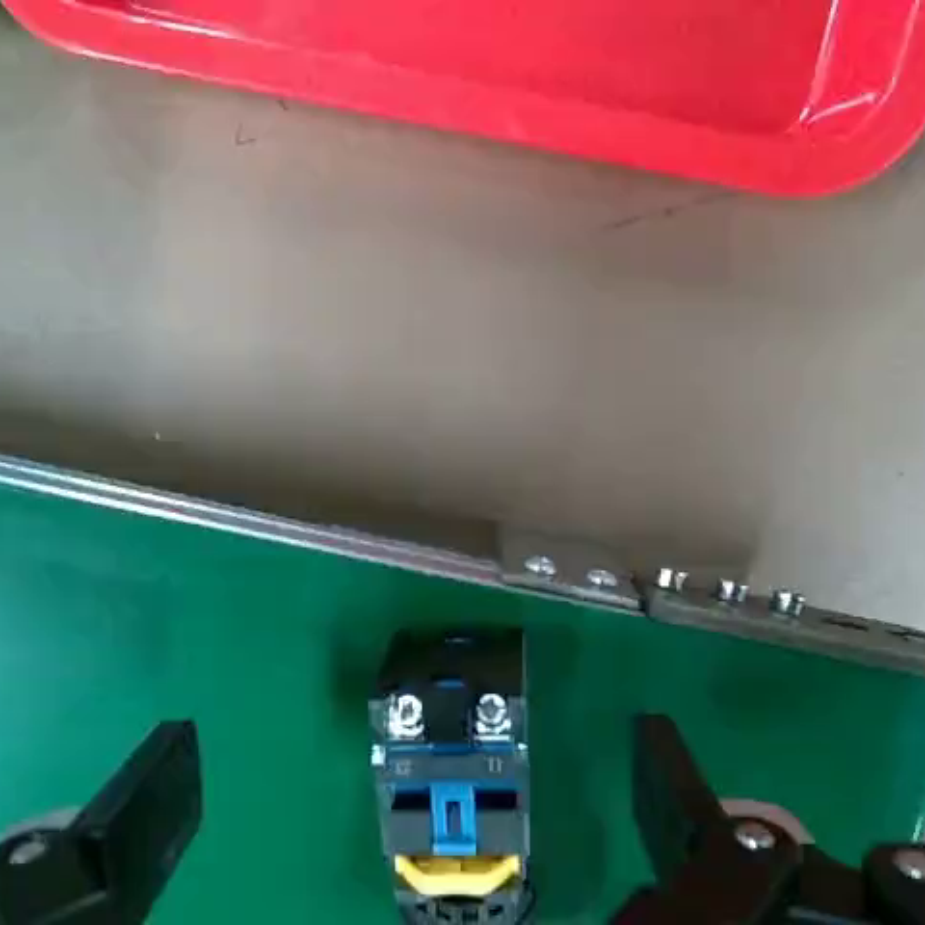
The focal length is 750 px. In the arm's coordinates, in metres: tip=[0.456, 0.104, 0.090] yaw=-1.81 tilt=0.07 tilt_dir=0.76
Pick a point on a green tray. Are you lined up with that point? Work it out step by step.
Green tray: pixel (39, 611)
Where the gripper would land: (422, 727)
Offset right in the image ≈ -0.097 m
Offset up in the image ≈ 0.018 m
Image right, in the arm's axes = (cos(yaw), sin(yaw)) = (cos(-1.81), sin(-1.81)) = (-0.237, -0.972)
Image up, in the arm's axes = (-sin(yaw), cos(yaw)) = (0.972, -0.237)
Move = offset right × image right + offset up × image up = -0.097 × (-0.237, -0.972) + 0.018 × (0.972, -0.237) = (0.040, 0.090) m
Goal = tip + move = (0.456, 0.104) + (0.040, 0.090) = (0.496, 0.194) m
Distance to move = √(0.040² + 0.090²) = 0.098 m
Lined up (within 0.02 m)? 0.098 ≥ 0.02, so no
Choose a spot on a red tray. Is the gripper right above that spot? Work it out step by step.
Red tray: pixel (789, 97)
Where the gripper would land: (422, 727)
Offset right in the image ≈ 0.102 m
Offset up in the image ≈ 0.158 m
Image right, in the arm's axes = (cos(yaw), sin(yaw)) = (cos(-1.81), sin(-1.81)) = (-0.237, -0.972)
Image up, in the arm's axes = (-sin(yaw), cos(yaw)) = (0.972, -0.237)
Move = offset right × image right + offset up × image up = 0.102 × (-0.237, -0.972) + 0.158 × (0.972, -0.237) = (0.129, -0.137) m
Goal = tip + move = (0.456, 0.104) + (0.129, -0.137) = (0.585, -0.033) m
Distance to move = √(0.129² + (-0.137)²) = 0.188 m
Lined up (within 0.02 m)? 0.188 ≥ 0.02, so no
